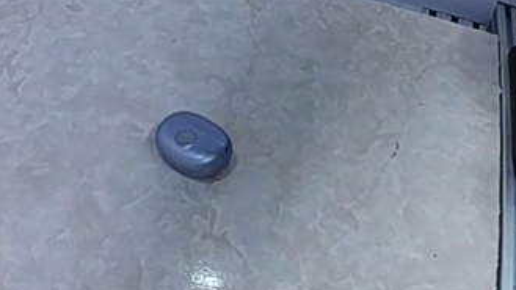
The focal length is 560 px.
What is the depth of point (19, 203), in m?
0.363
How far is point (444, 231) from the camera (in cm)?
41.3
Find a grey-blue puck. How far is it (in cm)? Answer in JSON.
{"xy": [193, 146], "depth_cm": 40.9}
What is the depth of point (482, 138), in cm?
50.5
